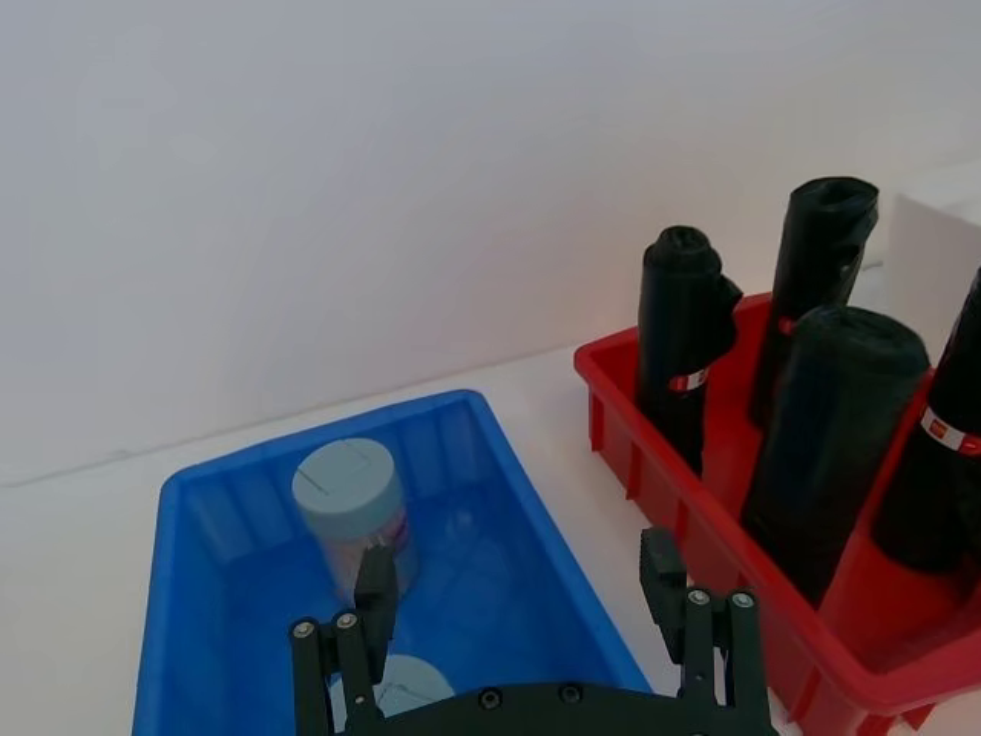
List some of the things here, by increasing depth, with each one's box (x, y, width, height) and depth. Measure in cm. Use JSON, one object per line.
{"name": "black garbage bag roll", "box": [742, 307, 187, 300], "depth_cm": 20.6}
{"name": "jar with white lid", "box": [293, 439, 125, 162], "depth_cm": 28.1}
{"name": "red plastic bin", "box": [575, 294, 406, 442], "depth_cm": 28.3}
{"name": "black garbage bag roll", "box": [872, 270, 109, 302], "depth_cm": 28.6}
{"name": "black garbage bag roll", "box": [636, 225, 106, 249], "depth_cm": 29.0}
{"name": "black garbage bag roll", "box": [750, 178, 128, 250], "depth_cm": 30.1}
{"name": "blue plastic bin", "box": [133, 391, 515, 345], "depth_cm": 32.1}

